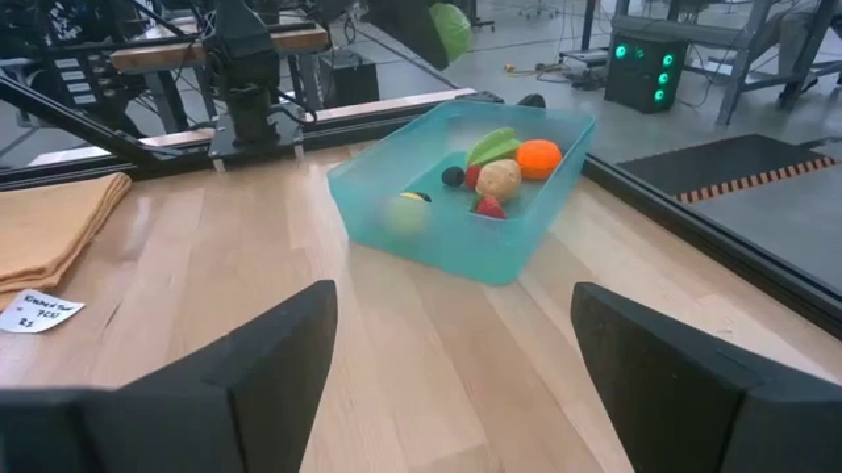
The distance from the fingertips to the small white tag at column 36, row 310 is 15.8 inches.
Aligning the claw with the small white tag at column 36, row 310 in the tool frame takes 12.8 inches left and 4.9 inches down.
